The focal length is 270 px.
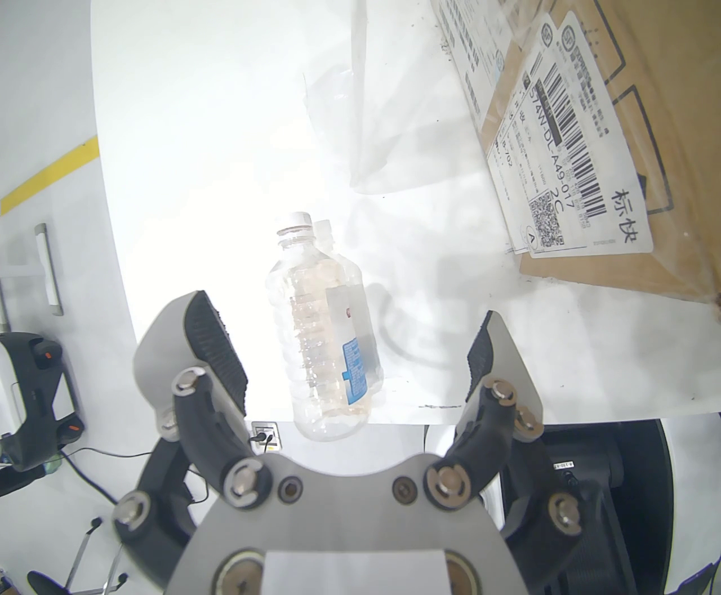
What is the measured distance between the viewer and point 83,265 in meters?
1.177

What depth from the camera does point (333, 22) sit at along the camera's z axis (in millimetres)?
198

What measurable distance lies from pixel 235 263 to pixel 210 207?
0.191 feet

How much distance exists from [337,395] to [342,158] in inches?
7.20

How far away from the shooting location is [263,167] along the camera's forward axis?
0.232 m

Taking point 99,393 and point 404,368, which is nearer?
point 404,368

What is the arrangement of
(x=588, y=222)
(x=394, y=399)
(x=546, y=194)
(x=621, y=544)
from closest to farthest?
(x=588, y=222)
(x=546, y=194)
(x=394, y=399)
(x=621, y=544)

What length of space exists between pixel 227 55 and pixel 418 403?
1.135ft

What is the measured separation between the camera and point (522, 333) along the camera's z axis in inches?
7.82

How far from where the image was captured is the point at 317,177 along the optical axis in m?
0.221

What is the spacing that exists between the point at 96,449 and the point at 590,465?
2.093m

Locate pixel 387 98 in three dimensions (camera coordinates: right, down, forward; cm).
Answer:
(2.8, -15.3, 19.8)

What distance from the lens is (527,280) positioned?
0.192m

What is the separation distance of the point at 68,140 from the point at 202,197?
5.058 ft

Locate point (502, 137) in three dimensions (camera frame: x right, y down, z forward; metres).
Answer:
(0.081, -0.088, 0.140)

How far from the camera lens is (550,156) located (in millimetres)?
101

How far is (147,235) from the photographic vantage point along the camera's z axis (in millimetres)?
277

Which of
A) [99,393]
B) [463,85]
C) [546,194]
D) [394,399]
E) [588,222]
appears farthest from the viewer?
[99,393]

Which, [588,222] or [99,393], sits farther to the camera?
[99,393]

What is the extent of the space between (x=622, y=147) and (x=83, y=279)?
5.704 ft

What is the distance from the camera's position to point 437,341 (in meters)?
0.217

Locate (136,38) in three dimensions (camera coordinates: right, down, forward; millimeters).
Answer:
(-220, -268, 244)
